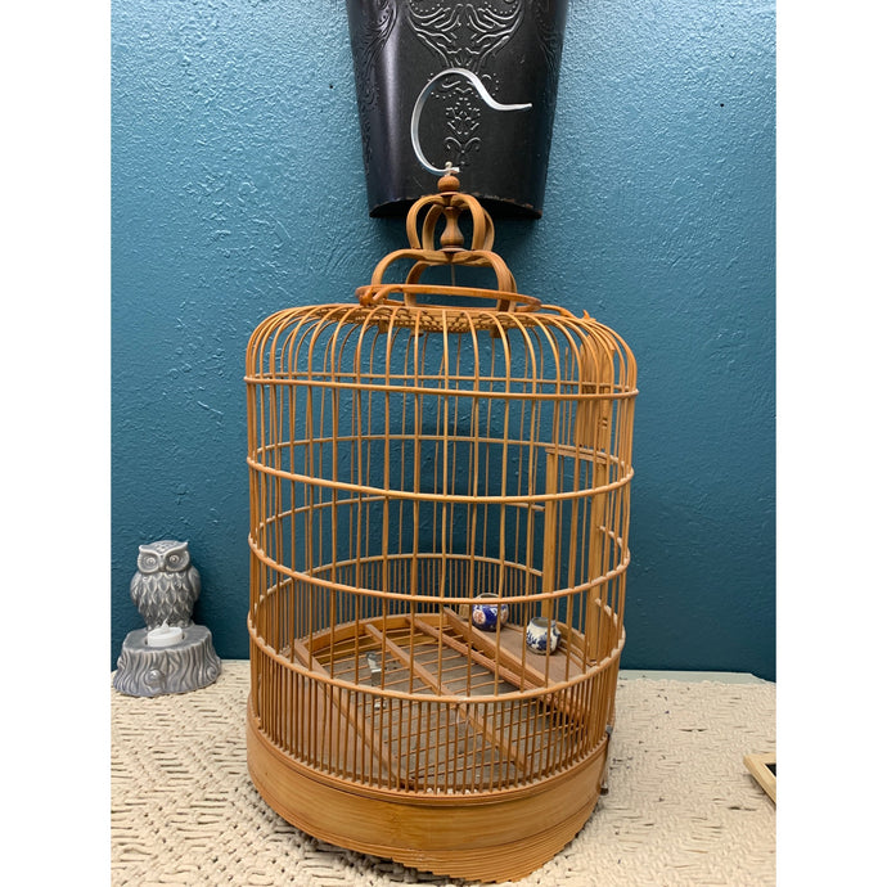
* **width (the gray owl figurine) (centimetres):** 6.6
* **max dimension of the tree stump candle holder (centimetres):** 14.5
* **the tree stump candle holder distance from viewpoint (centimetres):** 68.1
